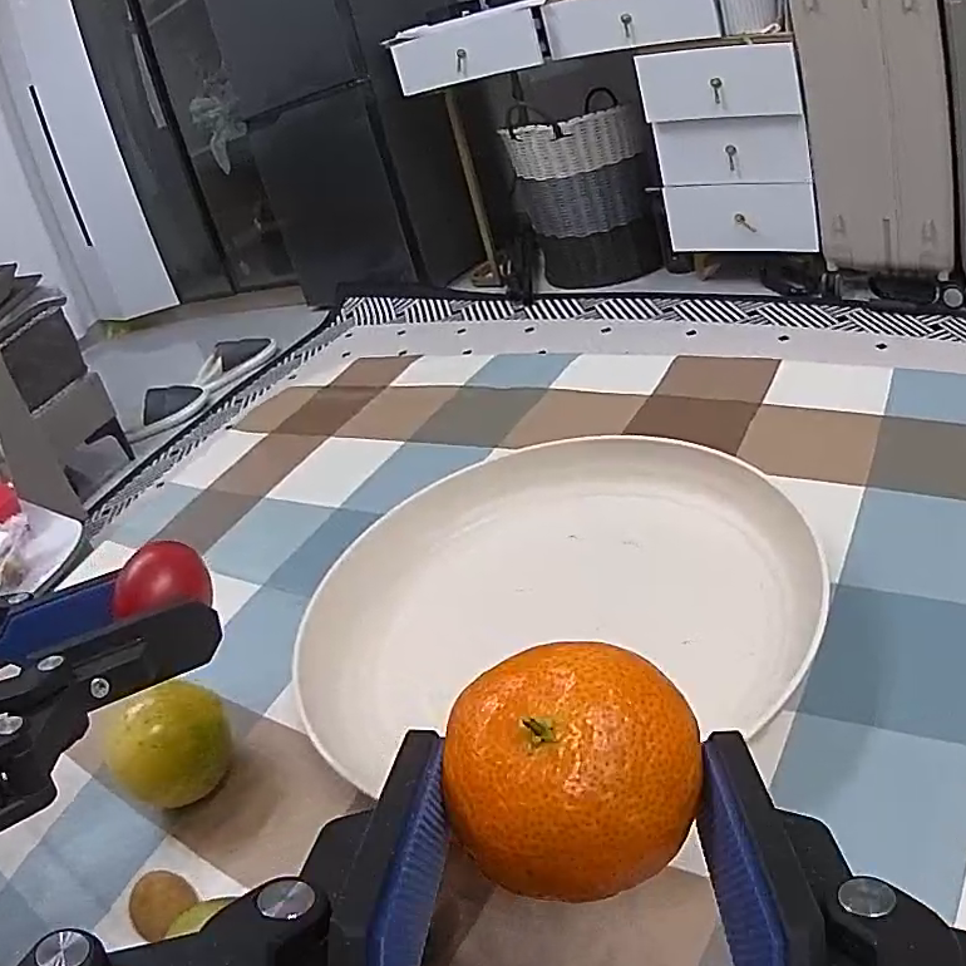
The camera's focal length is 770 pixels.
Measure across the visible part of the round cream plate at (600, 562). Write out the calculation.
True size ≈ 21.8 cm
Opposite edges: (295, 645), (823, 558)
Size in pixels = √((823 − 295)² + (645 − 558)²) = 535 px
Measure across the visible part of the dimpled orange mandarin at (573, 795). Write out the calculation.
True size ≈ 4.1 cm
Opposite edges: (573, 641), (573, 902)
Size in pixels = 902 − 641 = 261 px
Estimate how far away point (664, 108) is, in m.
1.579
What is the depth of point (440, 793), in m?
0.112
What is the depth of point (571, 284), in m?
2.055
